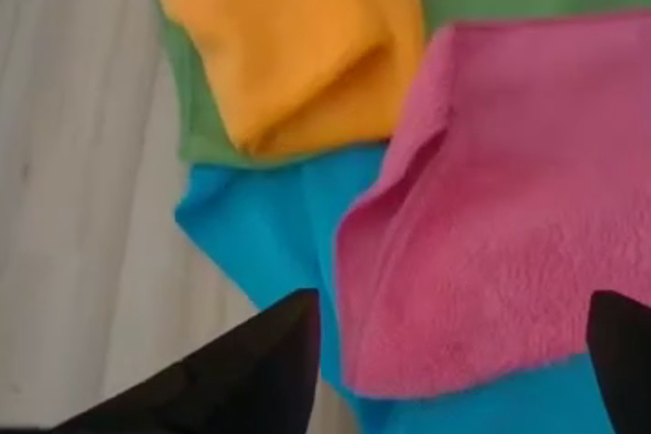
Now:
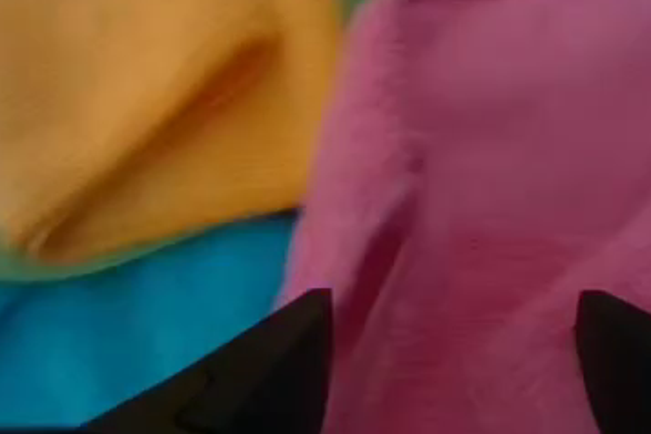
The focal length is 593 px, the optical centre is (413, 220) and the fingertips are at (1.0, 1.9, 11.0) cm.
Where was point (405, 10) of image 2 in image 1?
[461, 33]
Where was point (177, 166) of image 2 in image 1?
[330, 110]
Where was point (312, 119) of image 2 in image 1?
[405, 89]
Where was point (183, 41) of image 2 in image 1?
[339, 43]
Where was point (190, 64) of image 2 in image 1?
[342, 56]
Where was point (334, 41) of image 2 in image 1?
[419, 46]
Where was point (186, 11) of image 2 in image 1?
[341, 26]
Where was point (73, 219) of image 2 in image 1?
[273, 136]
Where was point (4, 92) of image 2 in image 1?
[246, 64]
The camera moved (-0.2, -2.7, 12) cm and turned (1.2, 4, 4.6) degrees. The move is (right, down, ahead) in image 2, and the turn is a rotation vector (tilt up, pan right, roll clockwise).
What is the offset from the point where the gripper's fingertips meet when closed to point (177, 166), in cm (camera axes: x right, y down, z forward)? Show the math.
Same point in image 1: (330, 110)
Lens distortion: small
Corrected for the turn = (330, 110) rotated by (-1.2, -4, -4.6) degrees = (280, 130)
Parallax in x = 280 − 177 = 103 px
Pixels from centre = 280 − 413 = -133 px
Depth = (focal length × move right − pixels from centre × move ahead) ÷ parallax = (593 × (-0.2) − (-133) × 12) ÷ 103 = (-118.6 − (-1596)) ÷ 103 = 1477.4 ÷ 103 = 14.3 cm
Right of the camera = (x − centre x) × depth ÷ focal length = (177 − 413) × 14.3 ÷ 593 = -5.7 cm
Down from the camera = (y − centre y) × depth ÷ focal length = (166 − 220) × 14.3 ÷ 593 = -1.3 cm
Offset = (right, down, depth) − fingertips = (-5.7, -1.3, 14.3) − (1.0, 1.9, 11.0) = (-6.7, -3.2, 3.3) cm
Between the fingers? no
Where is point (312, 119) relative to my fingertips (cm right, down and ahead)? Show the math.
Same point in image 1: (405, 89)
Lens distortion: small
Corrected for the turn = (405, 89) rotated by (-1.2, -4, -4.6) degrees = (354, 104)
Parallax in x = 354 − 312 = 42 px
Pixels from centre = 354 − 413 = -59 px
Depth = (focal length × move right − pixels from centre × move ahead) ÷ parallax = (593 × (-0.2) − (-59) × 12) ÷ 42 = (-118.6 − (-708)) ÷ 42 = 589.4 ÷ 42 = 14.0 cm
Right of the camera = (x − centre x) × depth ÷ focal length = (312 − 413) × 14.0 ÷ 593 = -2.4 cm
Down from the camera = (y − centre y) × depth ÷ focal length = (119 − 220) × 14.0 ÷ 593 = -2.4 cm
Offset = (right, down, depth) − fingertips = (-2.4, -2.4, 14.0) − (1.0, 1.9, 11.0) = (-3.4, -4.3, 3.0) cm
Between the fingers? no
